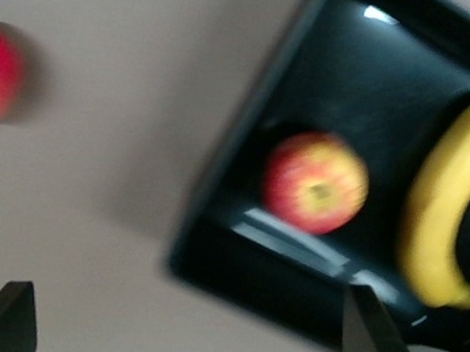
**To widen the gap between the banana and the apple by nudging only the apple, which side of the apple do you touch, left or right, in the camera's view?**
right

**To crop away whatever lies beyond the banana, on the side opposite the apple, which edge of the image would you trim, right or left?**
right

